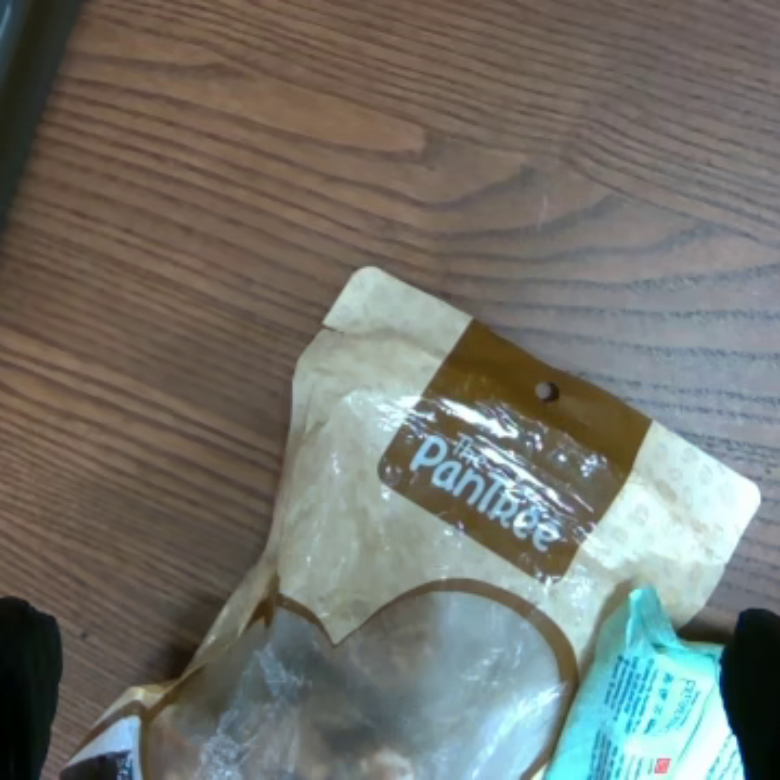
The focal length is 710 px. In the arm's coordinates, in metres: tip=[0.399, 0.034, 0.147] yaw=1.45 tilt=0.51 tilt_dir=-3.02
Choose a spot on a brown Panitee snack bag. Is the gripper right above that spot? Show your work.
Brown Panitee snack bag: at (495, 499)
Going straight down, the gripper lands at: (433, 515)
Gap right in the image ≈ 0.019 m
Gap up in the image ≈ 0.005 m
Image right, in the arm's axes = (cos(yaw), sin(yaw)) = (cos(1.45), sin(1.45)) = (0.121, 0.993)
Image up, in the arm's axes = (-sin(yaw), cos(yaw)) = (-0.993, 0.121)
Move = gap right × image right + gap up × image up = 0.019 × (0.121, 0.993) + 0.005 × (-0.993, 0.121) = (-0.003, 0.019) m
Target = tip + move = (0.399, 0.034) + (-0.003, 0.019) = (0.396, 0.053) m
Distance to move = √((-0.003)² + 0.019²) = 0.019 m
Lined up (within 0.02 m)? 0.019 < 0.02, so yes
